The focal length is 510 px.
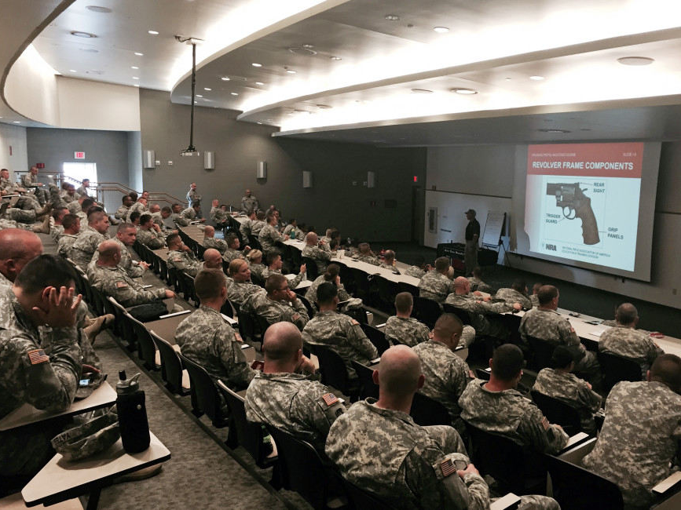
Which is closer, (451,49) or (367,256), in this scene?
(451,49)

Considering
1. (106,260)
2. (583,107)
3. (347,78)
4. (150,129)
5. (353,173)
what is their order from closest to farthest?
1. (106,260)
2. (583,107)
3. (347,78)
4. (150,129)
5. (353,173)

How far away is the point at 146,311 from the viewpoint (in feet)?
17.5

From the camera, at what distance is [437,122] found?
32.4 feet

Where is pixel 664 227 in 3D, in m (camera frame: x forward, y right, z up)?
(10.91, 7.03, 0.60)

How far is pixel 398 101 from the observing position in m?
10.2

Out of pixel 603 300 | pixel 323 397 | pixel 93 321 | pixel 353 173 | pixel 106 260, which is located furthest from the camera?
pixel 353 173

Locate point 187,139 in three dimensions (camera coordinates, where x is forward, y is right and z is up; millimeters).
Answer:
(17924, -5309, 4023)

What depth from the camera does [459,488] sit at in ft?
7.25

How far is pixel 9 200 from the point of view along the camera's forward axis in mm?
10821

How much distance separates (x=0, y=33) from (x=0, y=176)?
6.47 metres

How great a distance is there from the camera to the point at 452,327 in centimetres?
401

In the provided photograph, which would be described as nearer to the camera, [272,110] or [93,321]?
[93,321]

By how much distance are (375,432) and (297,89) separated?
10588mm

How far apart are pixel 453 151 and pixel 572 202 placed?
5.93 meters

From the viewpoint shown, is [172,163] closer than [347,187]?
Yes

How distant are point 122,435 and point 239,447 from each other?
1778 millimetres

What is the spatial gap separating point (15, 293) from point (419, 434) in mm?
1918

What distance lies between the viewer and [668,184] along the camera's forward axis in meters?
10.8

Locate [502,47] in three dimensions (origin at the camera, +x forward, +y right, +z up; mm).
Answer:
(6085, 1941, 2489)

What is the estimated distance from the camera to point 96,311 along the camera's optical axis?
21.9 feet

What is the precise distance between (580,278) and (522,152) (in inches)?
155

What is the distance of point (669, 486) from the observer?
2811 millimetres
